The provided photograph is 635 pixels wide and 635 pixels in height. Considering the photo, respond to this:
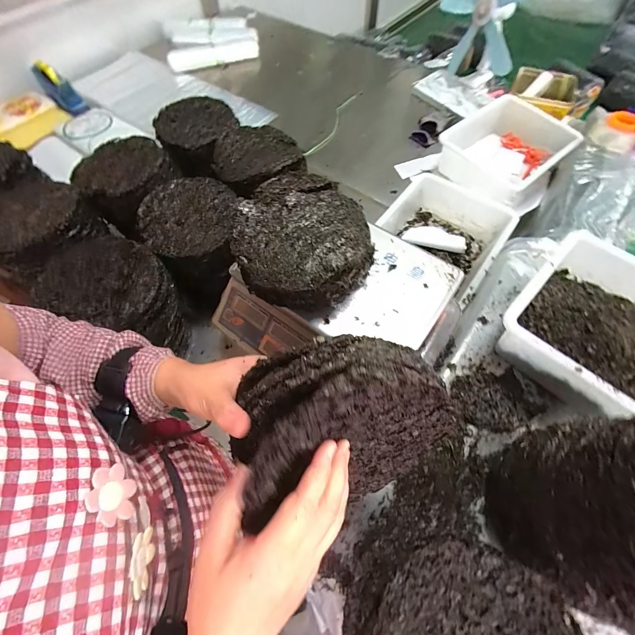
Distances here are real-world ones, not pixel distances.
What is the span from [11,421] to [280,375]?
0.174 meters

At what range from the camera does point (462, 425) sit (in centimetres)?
51.0

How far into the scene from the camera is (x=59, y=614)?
0.175m

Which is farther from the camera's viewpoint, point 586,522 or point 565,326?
point 565,326

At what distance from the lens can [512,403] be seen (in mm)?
522

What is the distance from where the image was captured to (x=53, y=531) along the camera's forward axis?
186 mm

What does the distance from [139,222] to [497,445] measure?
79.1 cm

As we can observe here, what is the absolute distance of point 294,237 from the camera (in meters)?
0.469

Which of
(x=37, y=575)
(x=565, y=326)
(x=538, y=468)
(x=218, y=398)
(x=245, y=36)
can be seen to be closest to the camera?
(x=37, y=575)

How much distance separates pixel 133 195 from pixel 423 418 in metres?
0.712

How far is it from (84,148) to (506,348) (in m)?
1.393

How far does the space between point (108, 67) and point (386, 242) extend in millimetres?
1936

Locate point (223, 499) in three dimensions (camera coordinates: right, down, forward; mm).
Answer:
(-68, 131, 227)

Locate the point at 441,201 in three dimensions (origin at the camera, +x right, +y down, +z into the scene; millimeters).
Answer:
(354, -330, 895)

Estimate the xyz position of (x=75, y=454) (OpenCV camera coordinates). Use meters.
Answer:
(-0.167, 0.095, 0.217)

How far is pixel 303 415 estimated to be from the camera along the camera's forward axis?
0.222 meters

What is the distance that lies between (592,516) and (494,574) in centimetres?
11.3

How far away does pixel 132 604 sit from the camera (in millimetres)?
211

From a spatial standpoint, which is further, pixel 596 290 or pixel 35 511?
pixel 596 290

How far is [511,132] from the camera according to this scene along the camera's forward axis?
42.86 inches

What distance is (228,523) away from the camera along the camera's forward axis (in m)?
0.220

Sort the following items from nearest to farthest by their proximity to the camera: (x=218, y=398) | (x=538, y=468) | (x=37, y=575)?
1. (x=37, y=575)
2. (x=218, y=398)
3. (x=538, y=468)

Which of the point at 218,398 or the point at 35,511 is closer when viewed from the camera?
the point at 35,511
